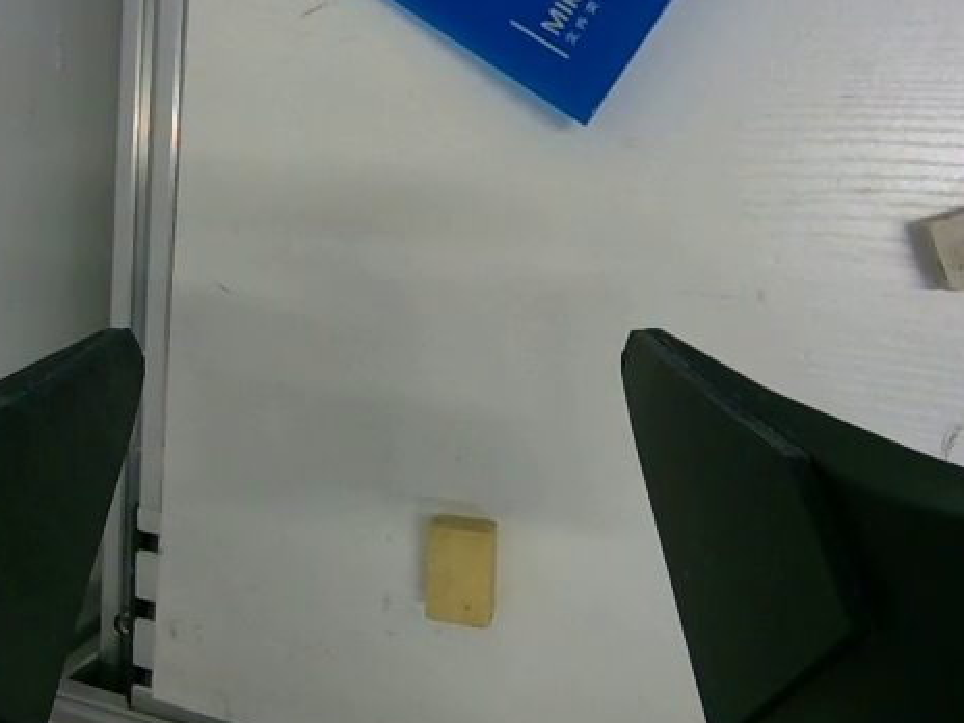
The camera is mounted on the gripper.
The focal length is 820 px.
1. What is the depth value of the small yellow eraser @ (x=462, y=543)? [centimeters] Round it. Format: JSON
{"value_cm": 26}
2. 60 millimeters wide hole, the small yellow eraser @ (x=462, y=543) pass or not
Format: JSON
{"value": true}
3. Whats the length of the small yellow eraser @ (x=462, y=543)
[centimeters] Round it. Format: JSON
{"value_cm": 3}
